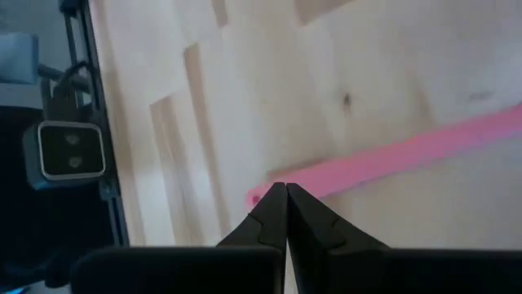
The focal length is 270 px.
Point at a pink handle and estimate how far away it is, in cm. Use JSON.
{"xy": [329, 178], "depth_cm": 14.1}
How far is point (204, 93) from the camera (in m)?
0.182
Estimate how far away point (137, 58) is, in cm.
21.6
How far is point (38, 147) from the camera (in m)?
0.186
